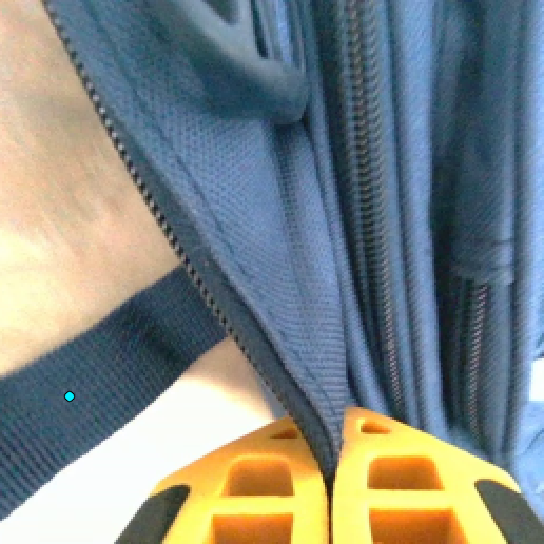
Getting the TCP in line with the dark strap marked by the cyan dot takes 5.5 cm left and 0.7 cm up.
